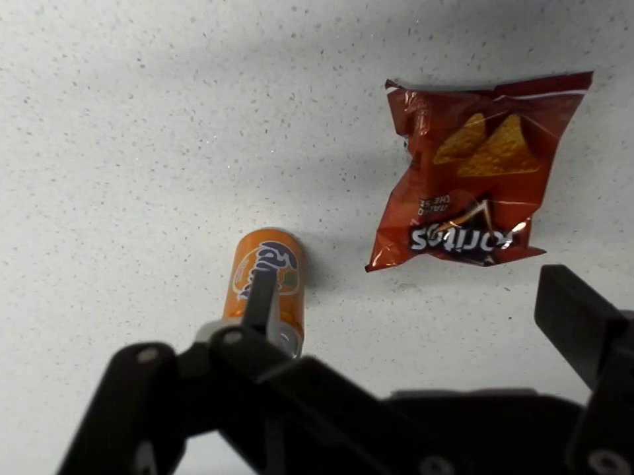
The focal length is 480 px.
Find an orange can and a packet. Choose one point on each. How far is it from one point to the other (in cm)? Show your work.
Orange can: pixel (269, 253), depth: about 35.9 cm
Packet: pixel (481, 134), depth: about 29.2 cm
Gap in the image plane: about 15.4 cm
Depth gap = 35.9 - 29.2 = 6.7 cm
Distance = sqrt(gap in the image plane^2 + depth gap^2) = sqrt(15.4^2 + 6.7^2) = 16.8 cm
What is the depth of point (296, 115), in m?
0.336
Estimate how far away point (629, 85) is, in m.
0.325
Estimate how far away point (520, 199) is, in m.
0.311
